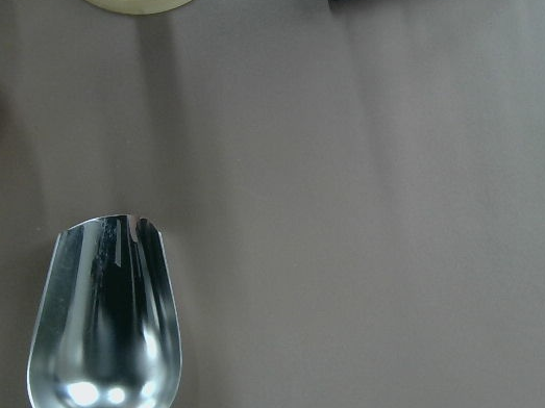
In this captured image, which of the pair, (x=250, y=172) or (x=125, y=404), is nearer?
(x=125, y=404)

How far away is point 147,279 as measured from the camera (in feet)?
1.094

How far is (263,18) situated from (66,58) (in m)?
0.147

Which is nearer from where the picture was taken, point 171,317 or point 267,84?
point 171,317

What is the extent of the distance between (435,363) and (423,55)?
0.740 ft

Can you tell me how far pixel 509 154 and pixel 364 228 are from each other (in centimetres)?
12.0

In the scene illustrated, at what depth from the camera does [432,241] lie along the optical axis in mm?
348

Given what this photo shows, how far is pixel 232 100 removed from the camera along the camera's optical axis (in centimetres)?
35.4

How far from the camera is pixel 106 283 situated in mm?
330

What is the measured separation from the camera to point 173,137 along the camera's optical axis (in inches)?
13.94

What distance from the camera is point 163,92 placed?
35.5 centimetres

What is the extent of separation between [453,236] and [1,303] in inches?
13.04

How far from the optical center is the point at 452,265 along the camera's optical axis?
0.347 m

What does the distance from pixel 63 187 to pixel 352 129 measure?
0.215 metres

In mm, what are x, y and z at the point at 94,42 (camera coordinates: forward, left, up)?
(357, 130, 119)

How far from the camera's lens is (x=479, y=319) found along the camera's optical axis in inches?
13.61

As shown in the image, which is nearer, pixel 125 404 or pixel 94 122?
pixel 125 404

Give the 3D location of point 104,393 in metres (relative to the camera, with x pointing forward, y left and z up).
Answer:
(0.310, 0.107, -0.122)

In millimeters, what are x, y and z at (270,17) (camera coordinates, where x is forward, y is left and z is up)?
(356, 1, 138)

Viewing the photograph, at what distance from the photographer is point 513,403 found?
34.3 centimetres

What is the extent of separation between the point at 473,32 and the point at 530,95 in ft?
0.205
